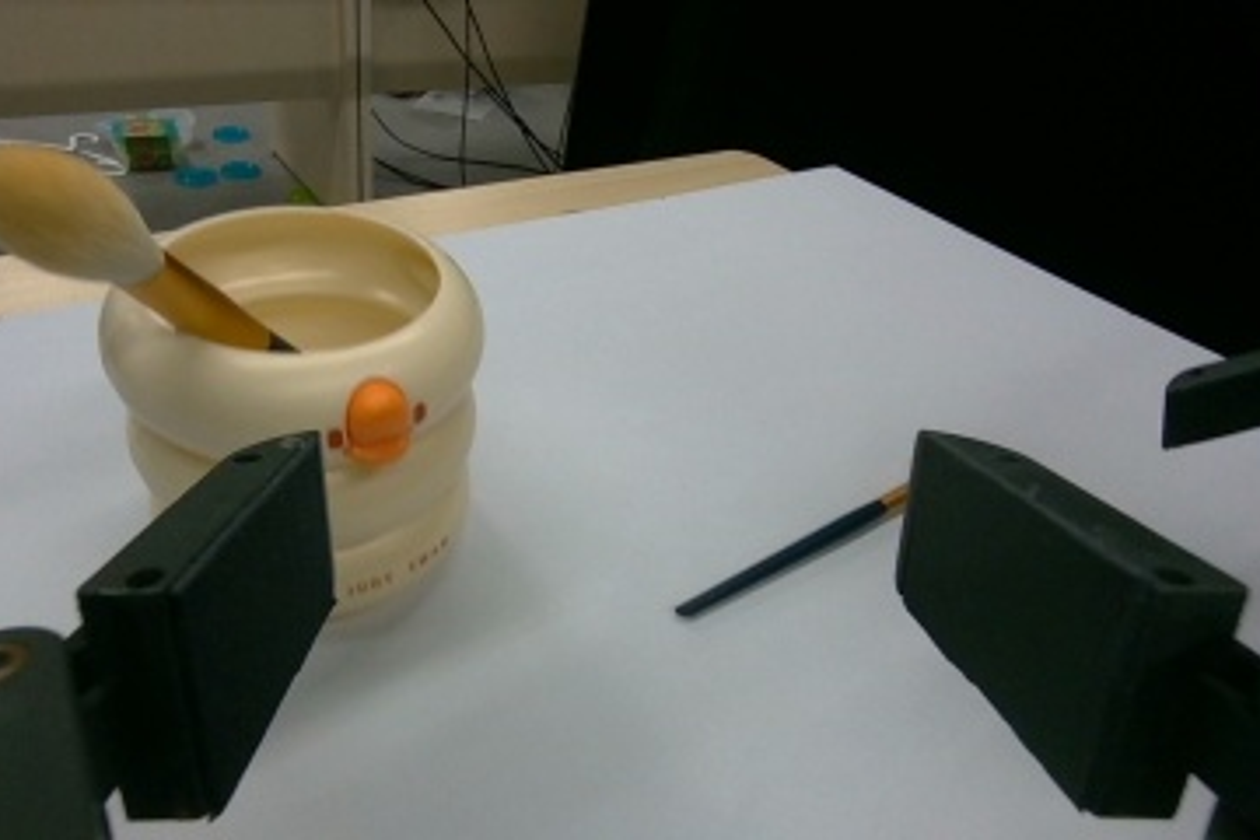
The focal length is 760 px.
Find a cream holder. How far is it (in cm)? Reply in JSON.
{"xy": [351, 288], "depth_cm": 26.0}
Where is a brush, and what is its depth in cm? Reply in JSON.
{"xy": [54, 215], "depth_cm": 13.0}
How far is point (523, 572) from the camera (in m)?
0.27
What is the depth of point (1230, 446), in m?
0.39
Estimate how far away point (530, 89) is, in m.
2.02
